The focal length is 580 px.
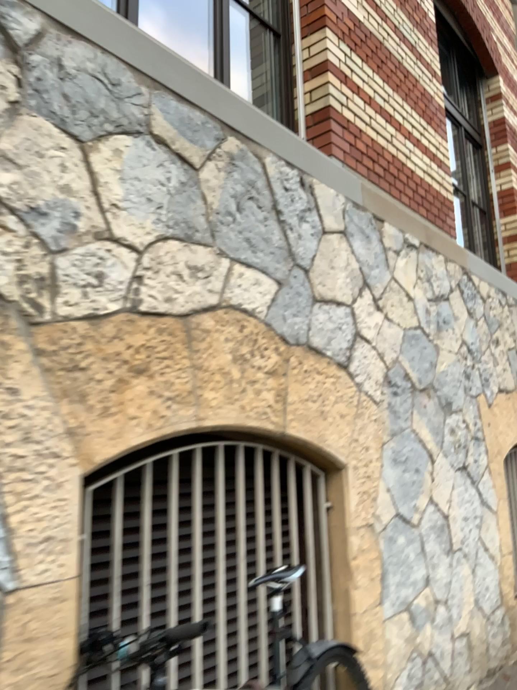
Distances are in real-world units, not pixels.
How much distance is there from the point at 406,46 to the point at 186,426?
11.7 feet

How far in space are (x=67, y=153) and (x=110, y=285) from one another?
0.40m

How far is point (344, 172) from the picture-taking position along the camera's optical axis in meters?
2.93

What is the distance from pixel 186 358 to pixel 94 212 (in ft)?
1.79

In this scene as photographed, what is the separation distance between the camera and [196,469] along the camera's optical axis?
1.97 meters

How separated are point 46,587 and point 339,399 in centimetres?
147

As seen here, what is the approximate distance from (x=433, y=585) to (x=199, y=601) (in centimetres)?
156

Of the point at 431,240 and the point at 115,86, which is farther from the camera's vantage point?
the point at 431,240

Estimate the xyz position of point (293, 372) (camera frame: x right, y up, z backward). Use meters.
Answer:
(0.15, -0.14, -2.34)

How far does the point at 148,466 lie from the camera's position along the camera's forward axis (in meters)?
1.95

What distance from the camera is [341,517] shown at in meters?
2.48

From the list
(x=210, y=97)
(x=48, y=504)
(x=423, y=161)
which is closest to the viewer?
(x=48, y=504)

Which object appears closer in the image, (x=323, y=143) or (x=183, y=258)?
(x=183, y=258)

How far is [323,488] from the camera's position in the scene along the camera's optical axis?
2.46 meters

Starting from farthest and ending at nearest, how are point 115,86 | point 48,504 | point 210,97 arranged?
point 210,97, point 115,86, point 48,504

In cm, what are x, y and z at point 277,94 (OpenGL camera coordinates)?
(12, 146, -347)

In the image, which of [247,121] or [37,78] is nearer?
[37,78]

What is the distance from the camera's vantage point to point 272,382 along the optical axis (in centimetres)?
223

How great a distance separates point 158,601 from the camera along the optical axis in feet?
6.61

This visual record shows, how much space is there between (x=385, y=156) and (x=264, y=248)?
1.68 meters

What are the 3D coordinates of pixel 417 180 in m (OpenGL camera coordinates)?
(1.10, 1.08, -3.97)

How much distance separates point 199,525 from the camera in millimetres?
2010

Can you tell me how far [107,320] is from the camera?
1.71 m
